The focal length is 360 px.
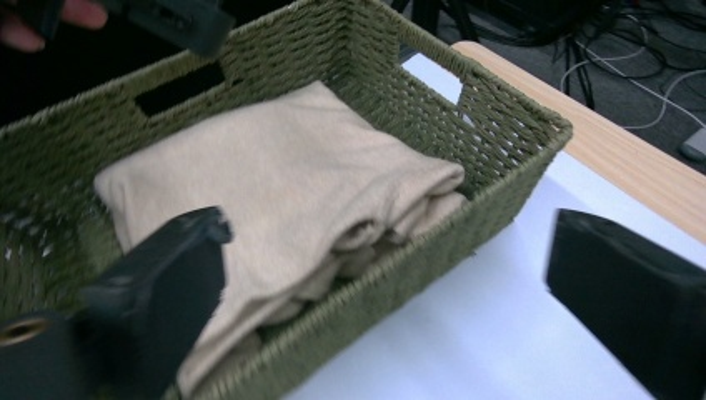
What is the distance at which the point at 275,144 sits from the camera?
32.7 cm

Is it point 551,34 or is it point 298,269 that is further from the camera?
point 551,34

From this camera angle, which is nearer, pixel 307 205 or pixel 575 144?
pixel 307 205

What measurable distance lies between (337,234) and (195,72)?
21.4 cm

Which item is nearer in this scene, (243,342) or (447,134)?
(243,342)

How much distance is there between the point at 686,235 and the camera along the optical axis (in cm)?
31.6

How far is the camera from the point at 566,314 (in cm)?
28.6

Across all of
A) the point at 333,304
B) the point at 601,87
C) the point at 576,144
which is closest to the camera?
the point at 333,304

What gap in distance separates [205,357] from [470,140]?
0.269 metres

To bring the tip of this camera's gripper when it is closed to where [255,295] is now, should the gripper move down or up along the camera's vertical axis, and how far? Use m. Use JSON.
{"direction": "down", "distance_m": 0.057}

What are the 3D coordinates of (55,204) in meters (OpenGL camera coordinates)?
(-0.271, -0.004, -0.328)

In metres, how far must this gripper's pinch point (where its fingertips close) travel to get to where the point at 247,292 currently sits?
0.162

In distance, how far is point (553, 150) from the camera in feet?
0.751

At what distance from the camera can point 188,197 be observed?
11.96 inches

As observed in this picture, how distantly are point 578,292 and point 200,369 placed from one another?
0.231 meters

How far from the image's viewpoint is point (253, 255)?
272 millimetres

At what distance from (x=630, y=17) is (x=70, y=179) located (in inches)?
77.52

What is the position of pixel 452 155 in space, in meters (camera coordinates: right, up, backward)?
(0.099, 0.043, -0.359)

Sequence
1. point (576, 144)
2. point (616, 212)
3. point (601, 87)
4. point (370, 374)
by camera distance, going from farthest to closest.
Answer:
1. point (601, 87)
2. point (576, 144)
3. point (616, 212)
4. point (370, 374)

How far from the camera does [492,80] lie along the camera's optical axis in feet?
0.883

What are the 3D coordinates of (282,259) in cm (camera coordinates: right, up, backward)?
(-5.0, -4.3, -25.8)

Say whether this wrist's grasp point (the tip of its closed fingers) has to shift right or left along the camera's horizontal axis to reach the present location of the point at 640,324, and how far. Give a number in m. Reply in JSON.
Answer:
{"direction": "right", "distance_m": 0.045}

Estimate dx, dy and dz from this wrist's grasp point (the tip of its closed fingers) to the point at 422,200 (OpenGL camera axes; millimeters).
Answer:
(45, 5, -167)

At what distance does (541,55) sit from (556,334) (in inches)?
56.16

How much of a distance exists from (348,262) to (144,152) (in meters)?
0.214

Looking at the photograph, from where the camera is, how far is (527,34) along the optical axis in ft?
4.792

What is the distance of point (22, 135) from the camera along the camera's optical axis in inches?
10.79
